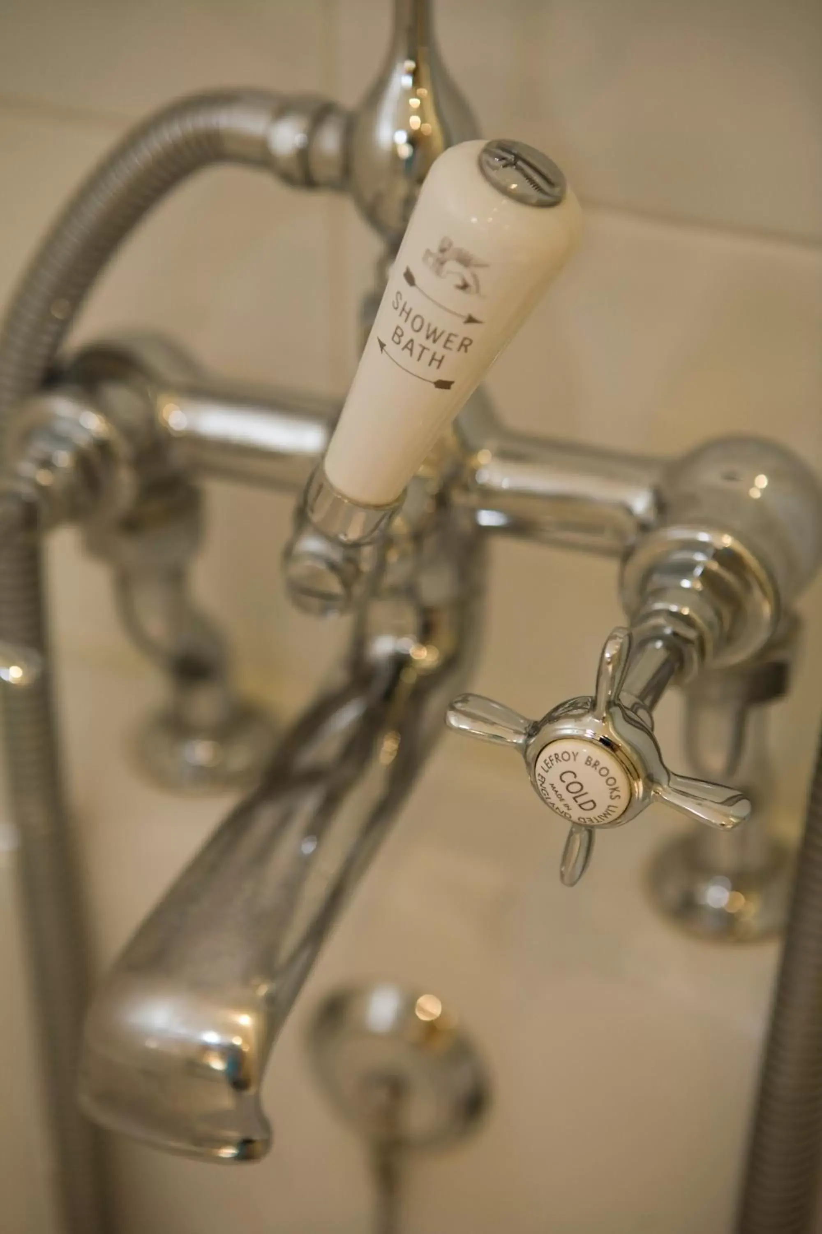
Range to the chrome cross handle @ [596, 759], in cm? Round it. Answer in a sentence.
Relative to the camera, the chrome cross handle @ [596, 759] sits at a depth of 44cm.
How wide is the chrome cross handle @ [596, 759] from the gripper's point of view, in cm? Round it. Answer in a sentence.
For the chrome cross handle @ [596, 759], the width is 7cm.
